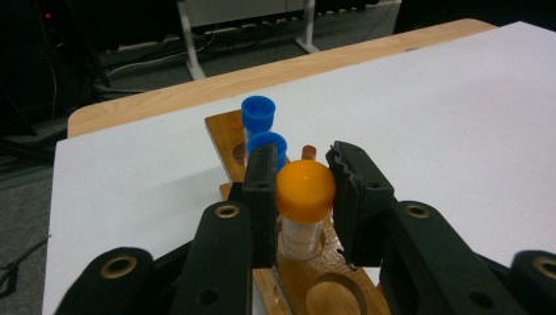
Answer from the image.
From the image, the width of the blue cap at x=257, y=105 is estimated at 1.3 centimetres.
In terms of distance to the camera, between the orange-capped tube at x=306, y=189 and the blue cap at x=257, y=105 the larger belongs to the blue cap.
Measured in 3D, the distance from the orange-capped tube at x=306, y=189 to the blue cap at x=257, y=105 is 5.6 centimetres.
